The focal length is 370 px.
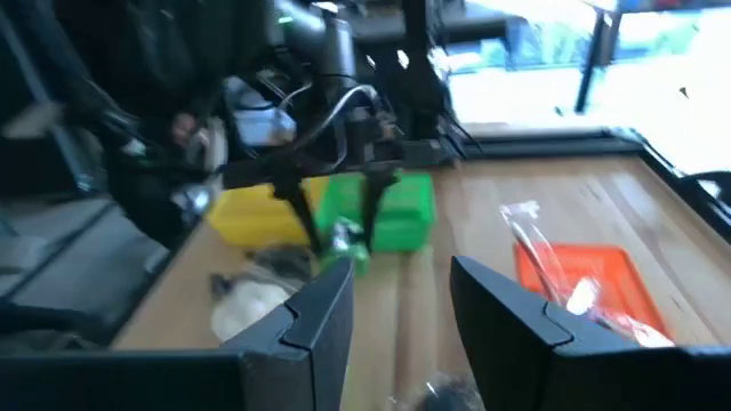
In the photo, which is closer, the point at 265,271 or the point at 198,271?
the point at 265,271

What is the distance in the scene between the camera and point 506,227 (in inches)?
20.06

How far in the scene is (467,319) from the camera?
9.1cm

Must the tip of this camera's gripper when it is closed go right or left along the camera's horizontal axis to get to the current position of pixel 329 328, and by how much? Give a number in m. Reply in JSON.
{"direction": "left", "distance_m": 0.019}

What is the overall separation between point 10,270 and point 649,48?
378.0cm

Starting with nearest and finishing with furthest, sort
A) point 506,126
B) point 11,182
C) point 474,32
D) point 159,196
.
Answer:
point 506,126
point 474,32
point 159,196
point 11,182

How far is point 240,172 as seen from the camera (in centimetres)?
29.0

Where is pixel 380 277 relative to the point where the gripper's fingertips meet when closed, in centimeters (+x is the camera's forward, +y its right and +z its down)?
(34.5, 0.0, 7.2)

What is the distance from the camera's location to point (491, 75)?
330.4cm

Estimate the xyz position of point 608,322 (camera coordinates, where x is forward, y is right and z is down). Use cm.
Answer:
(32.8, 21.2, 10.6)

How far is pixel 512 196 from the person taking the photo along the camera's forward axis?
0.565 m

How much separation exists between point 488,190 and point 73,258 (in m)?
2.074

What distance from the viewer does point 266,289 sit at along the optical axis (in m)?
0.416

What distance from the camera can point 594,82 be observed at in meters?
2.368

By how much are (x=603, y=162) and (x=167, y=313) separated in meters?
0.692

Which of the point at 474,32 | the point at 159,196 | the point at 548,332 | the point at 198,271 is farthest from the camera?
the point at 159,196

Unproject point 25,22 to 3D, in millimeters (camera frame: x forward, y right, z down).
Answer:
(590, -560, -294)

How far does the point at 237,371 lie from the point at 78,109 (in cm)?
80.8

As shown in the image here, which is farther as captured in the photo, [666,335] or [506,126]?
[506,126]

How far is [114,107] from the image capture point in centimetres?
66.9

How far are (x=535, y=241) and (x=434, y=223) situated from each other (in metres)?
0.166

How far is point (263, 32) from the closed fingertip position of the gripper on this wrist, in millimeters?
203

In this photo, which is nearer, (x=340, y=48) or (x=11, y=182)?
(x=340, y=48)

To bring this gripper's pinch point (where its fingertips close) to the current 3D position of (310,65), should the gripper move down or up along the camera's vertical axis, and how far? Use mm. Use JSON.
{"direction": "up", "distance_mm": 129}

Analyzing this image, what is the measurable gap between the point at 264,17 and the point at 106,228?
223.3 cm

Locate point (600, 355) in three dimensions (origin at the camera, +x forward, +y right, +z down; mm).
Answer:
(47, 30, 20)

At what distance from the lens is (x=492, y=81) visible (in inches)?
127.01
